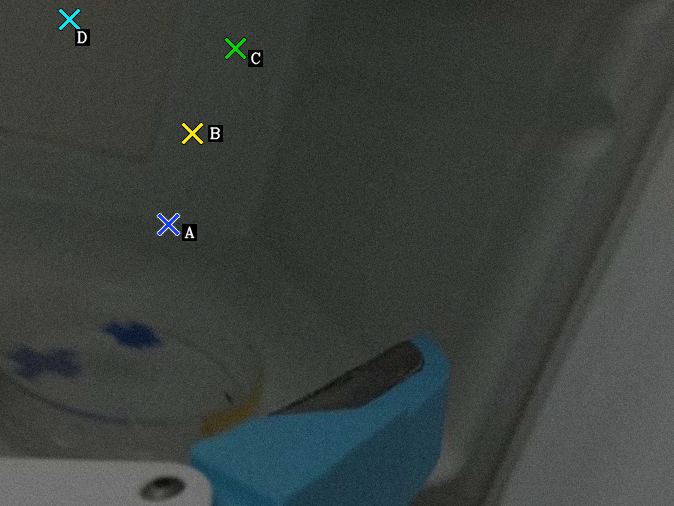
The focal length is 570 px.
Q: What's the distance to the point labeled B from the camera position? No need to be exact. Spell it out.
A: Forty-two centimetres
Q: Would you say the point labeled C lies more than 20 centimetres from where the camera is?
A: Yes
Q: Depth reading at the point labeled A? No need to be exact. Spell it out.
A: Forty-four centimetres
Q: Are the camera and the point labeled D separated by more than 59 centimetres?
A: No
